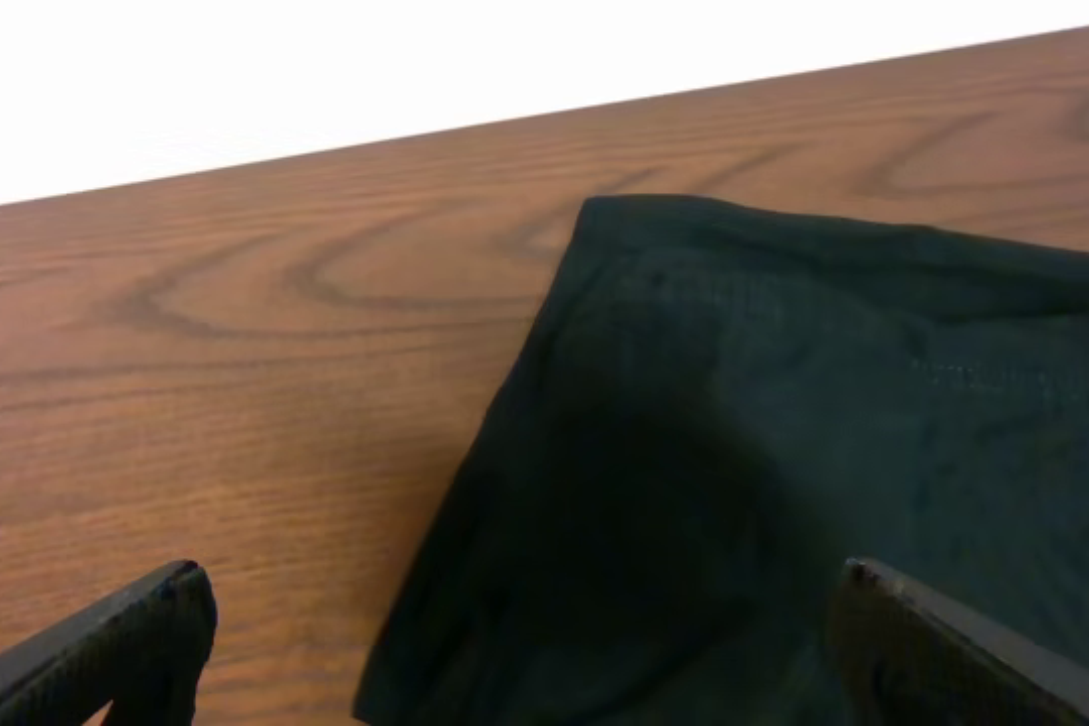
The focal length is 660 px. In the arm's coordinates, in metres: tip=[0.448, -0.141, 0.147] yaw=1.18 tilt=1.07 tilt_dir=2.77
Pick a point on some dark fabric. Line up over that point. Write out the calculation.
Dark fabric: pixel (811, 390)
Going straight down, the gripper lands at: (530, 724)
Error right in the picture ~ 0.124 m
Error up in the picture ~ 0.130 m
Picture right, in the arm's axes = (cos(yaw), sin(yaw)) = (cos(1.18), sin(1.18)) = (0.381, 0.925)
Picture up, in the arm's axes = (-sin(yaw), cos(yaw)) = (-0.925, 0.381)
Move = error right * picture right + error up * picture up = 0.124 * (0.381, 0.925) + 0.130 * (-0.925, 0.381) = (-0.073, 0.164) m
Goal = tip + move = (0.448, -0.141) + (-0.073, 0.164) = (0.375, 0.023) m
Distance to move = sqrt((-0.073)**2 + 0.164**2) = 0.180 m
Lined up already (within 0.02 m)? 0.180 >= 0.02, so no
